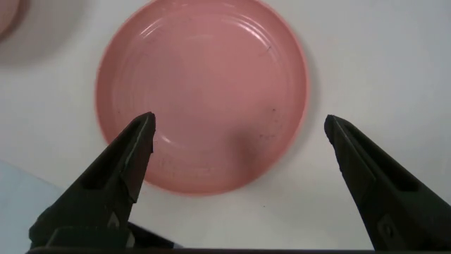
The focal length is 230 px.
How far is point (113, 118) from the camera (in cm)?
21.7
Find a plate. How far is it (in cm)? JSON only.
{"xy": [204, 92], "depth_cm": 23.6}
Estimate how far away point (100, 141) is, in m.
0.229
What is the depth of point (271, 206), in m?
0.209
